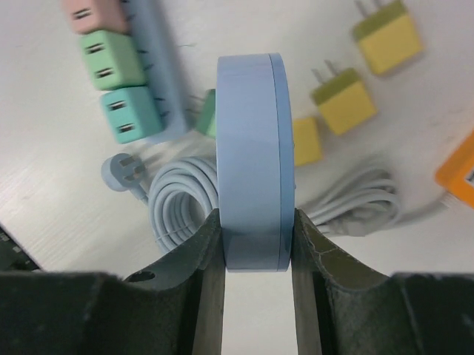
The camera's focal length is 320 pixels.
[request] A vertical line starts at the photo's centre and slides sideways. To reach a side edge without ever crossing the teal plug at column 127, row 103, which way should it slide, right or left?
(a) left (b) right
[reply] (b)
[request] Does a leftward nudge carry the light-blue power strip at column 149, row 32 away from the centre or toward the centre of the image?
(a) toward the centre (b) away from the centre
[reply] (b)
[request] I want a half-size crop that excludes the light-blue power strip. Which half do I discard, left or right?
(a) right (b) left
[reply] (b)
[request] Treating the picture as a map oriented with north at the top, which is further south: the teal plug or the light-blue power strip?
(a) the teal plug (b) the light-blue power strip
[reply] (a)
